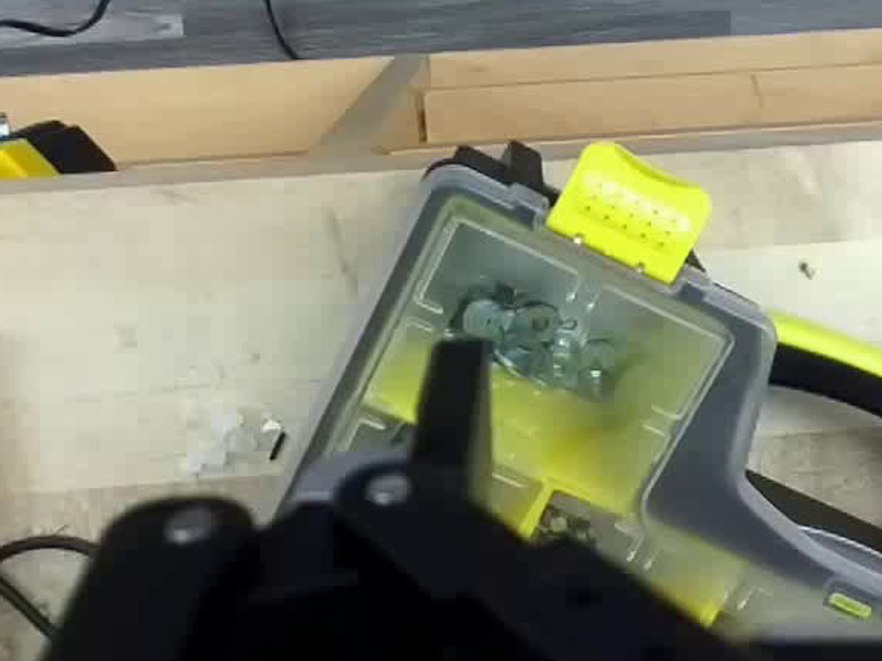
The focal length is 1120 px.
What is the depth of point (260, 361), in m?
0.50
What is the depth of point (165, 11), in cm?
134.5
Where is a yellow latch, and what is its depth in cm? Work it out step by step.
Pixel: (635, 211)
Edges: (568, 179), (693, 244)
Span in the image = sqrt((693 - 568)^2 + (244 - 179)^2) = 141 px
Actual span ≈ 4.7 cm
Distance from the camera = focal length * actual span / span in the image = 1120 * 4.7 / 141 = 37.3 cm
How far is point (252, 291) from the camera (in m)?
0.49
